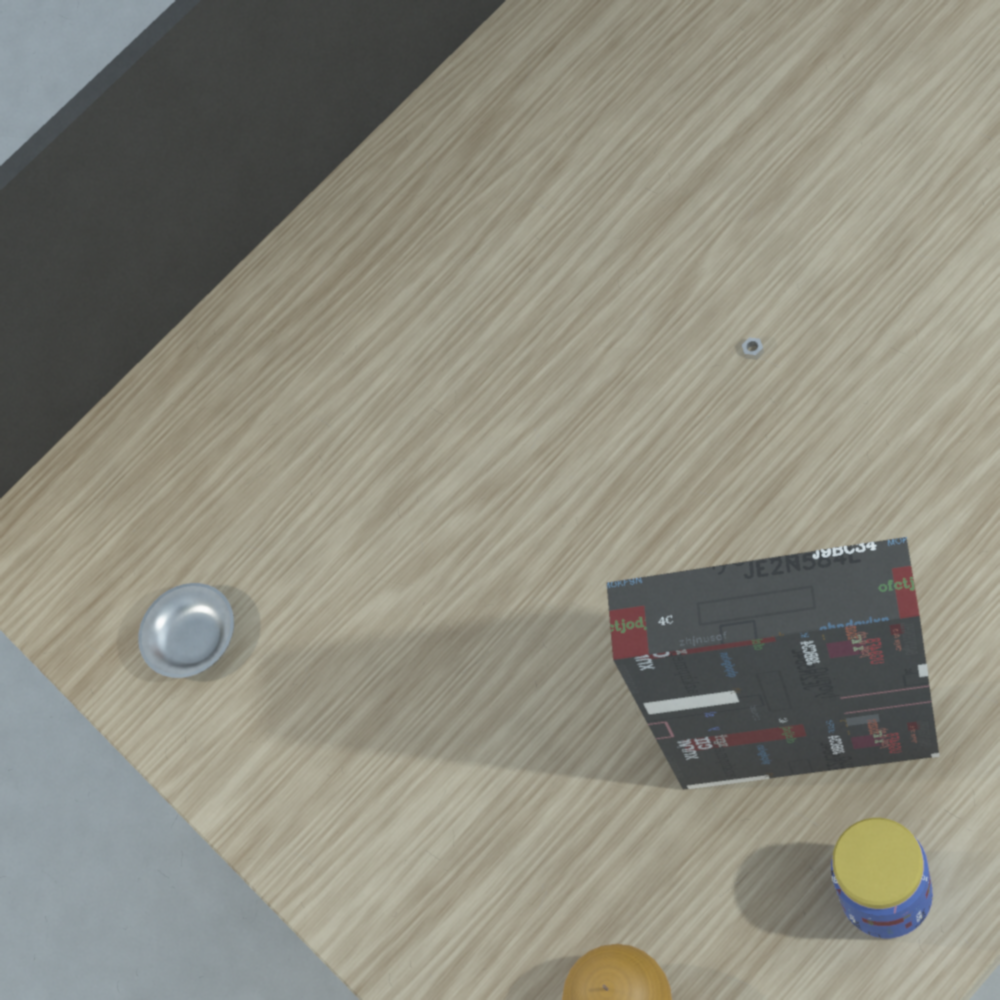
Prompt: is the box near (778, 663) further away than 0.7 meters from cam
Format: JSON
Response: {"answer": true}

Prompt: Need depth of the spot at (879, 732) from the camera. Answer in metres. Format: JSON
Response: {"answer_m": 1.36}

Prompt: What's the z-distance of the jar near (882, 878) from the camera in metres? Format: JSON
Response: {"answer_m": 1.29}

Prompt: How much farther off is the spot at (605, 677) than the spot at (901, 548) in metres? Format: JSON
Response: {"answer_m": 0.31}

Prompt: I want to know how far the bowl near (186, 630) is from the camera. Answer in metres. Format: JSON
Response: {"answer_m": 1.62}

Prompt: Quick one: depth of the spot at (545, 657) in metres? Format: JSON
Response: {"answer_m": 1.53}

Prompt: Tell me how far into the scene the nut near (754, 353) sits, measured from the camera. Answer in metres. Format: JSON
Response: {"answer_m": 1.60}

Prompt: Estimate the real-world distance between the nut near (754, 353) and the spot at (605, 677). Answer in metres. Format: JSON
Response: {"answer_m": 0.31}

